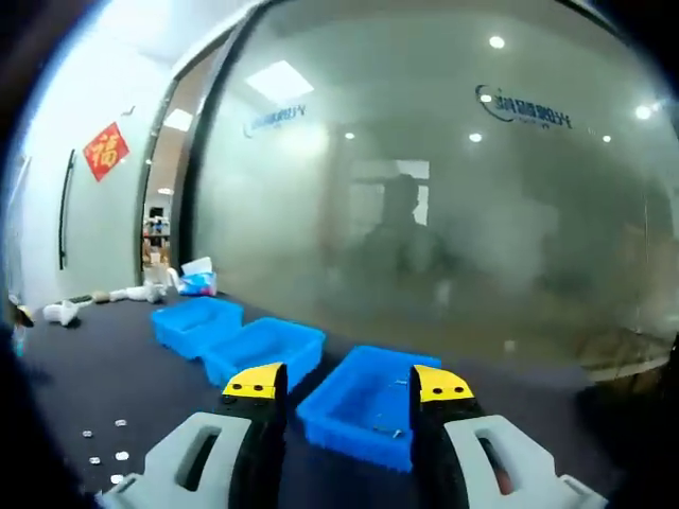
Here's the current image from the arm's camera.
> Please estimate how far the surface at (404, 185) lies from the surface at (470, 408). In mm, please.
~399 mm
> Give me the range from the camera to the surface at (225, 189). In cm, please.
~60.5 cm
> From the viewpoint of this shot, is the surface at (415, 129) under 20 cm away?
no
